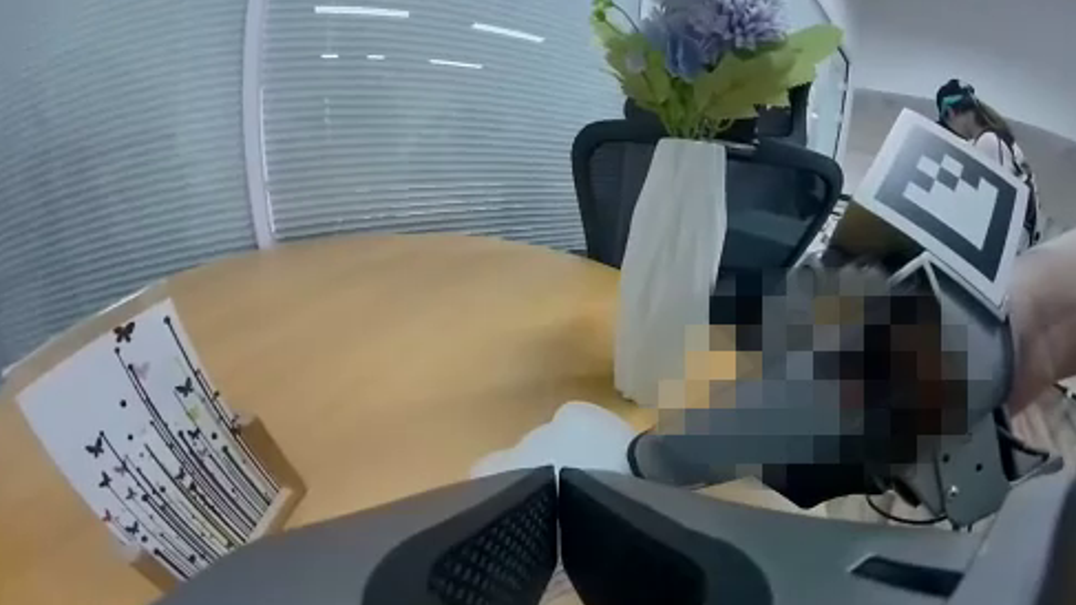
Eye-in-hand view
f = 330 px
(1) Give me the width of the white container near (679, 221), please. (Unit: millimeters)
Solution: 65 mm
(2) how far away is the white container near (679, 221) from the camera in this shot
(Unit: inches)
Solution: 8.2 in
